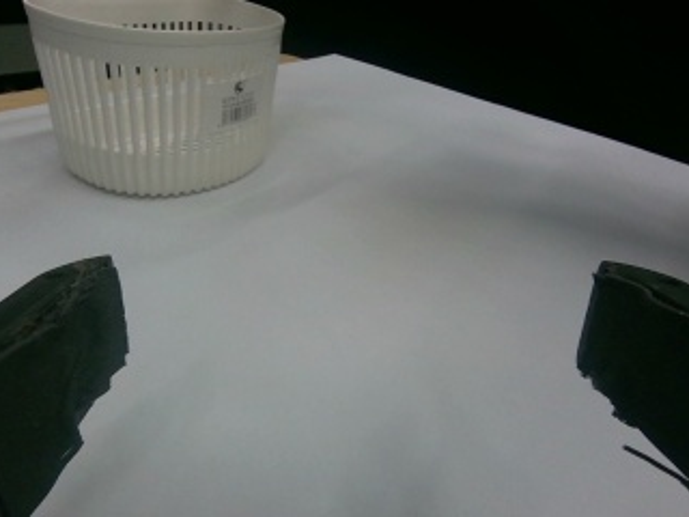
Input: distance camera the surface at (209, 382)
Give it in inches.
Output: 7.4 in
Input: what is distance of the surface at (556, 375) to the camera
Give it in inches.
Output: 9.0 in
Input: Estimate the camera's range to the surface at (18, 278). Give it in inches.
Output: 8.3 in
Input: Depth-wise, the surface at (608, 257) or the surface at (212, 147): which comes first?
Output: the surface at (212, 147)
Input: Could you estimate how far the surface at (575, 229) is from the camera, in inches?
Output: 14.2 in
Input: What distance is the surface at (128, 490) from the camera at, in inches?
Output: 5.8 in
